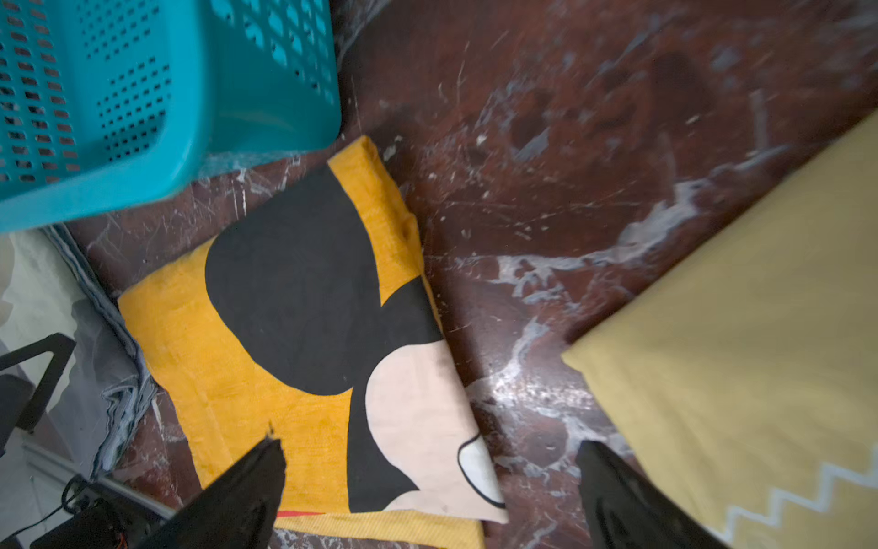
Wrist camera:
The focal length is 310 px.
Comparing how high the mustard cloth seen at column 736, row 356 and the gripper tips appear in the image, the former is higher.
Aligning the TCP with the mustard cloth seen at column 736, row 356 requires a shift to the right.
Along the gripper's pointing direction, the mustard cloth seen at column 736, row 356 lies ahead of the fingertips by 33 mm.
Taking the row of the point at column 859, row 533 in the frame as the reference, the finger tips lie above it.
